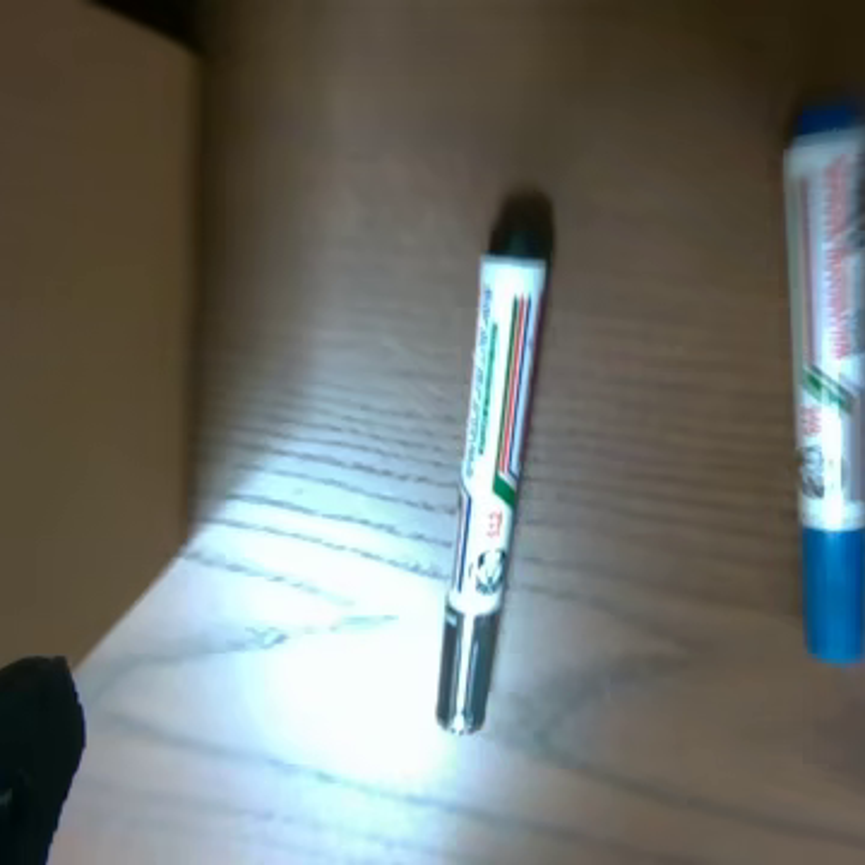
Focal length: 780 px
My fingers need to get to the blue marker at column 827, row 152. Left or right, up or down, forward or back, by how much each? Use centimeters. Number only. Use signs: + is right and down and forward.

(8.2, -5.6, 10.7)

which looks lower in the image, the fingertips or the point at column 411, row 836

the point at column 411, row 836

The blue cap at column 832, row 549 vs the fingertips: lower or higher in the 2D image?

higher

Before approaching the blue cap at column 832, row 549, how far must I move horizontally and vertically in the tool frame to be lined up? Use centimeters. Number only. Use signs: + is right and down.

(9.5, 3.7)

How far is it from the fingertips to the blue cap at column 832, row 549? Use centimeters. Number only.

13.9

